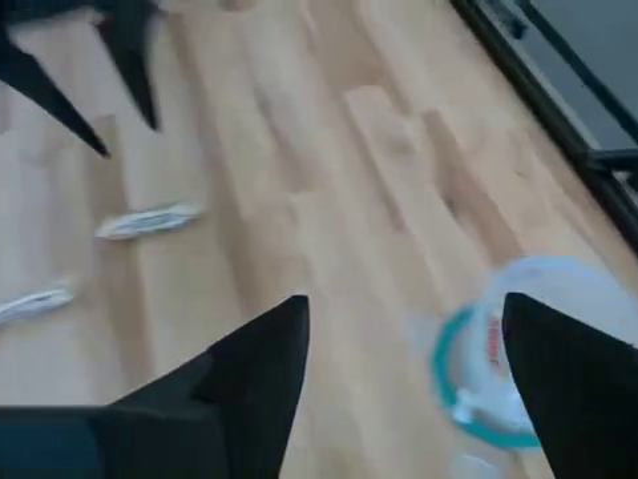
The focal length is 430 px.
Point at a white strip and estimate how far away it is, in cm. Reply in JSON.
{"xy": [160, 220], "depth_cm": 35.5}
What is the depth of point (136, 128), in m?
0.403
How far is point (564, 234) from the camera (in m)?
0.380
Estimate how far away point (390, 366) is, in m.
0.315
